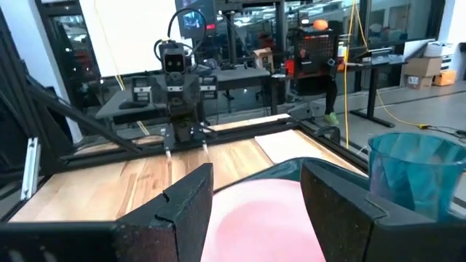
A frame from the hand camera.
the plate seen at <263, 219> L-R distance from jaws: right: 31 mm
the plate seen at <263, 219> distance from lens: 394 mm
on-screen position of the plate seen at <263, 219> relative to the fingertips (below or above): below
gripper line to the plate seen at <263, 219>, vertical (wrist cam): down: 221 mm
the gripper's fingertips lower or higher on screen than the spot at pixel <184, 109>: lower
